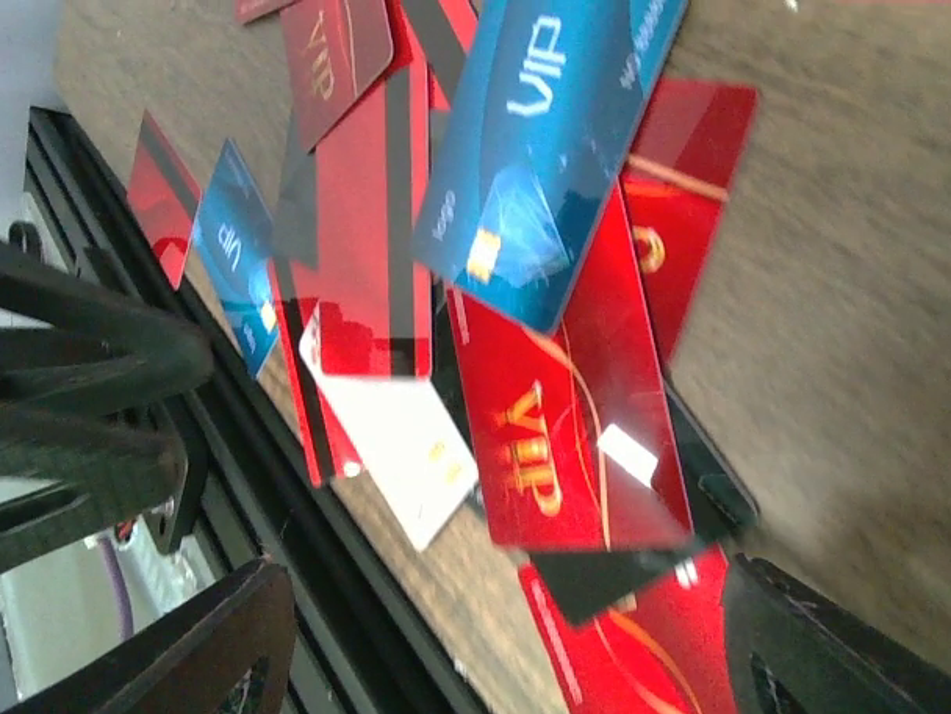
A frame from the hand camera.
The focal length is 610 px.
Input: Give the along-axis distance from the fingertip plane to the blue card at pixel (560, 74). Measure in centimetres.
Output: About 7.6 centimetres, forward only.
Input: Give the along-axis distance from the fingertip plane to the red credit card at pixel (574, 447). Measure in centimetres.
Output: About 4.5 centimetres, forward only.
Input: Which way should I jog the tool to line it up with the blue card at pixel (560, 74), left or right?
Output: It's right for the blue card at pixel (560, 74).
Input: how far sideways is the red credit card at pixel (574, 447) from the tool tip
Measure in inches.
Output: Around 0.6 inches to the right.
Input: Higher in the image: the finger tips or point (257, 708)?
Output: In the image, the finger tips appear higher than point (257, 708).
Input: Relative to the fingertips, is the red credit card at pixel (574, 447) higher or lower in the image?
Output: In the image, the red credit card at pixel (574, 447) appears higher than the fingertips.
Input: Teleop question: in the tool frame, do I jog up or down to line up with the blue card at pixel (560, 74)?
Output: It's up.
